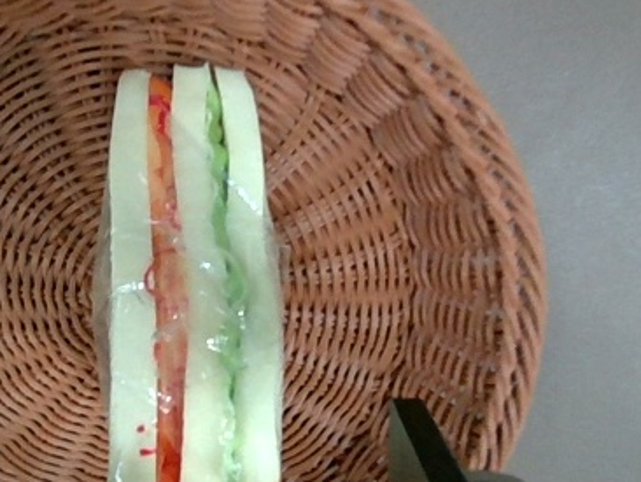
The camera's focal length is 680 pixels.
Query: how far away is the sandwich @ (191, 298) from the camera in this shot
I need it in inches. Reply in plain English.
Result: 7.6 in from the camera.
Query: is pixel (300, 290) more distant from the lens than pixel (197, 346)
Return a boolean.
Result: True
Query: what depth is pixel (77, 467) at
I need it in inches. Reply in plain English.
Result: About 11.7 in from the camera.
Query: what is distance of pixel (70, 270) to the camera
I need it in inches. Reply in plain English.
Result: That's 10.7 in.
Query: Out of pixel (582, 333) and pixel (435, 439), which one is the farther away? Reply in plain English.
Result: Pixel (582, 333) is the more distant one.
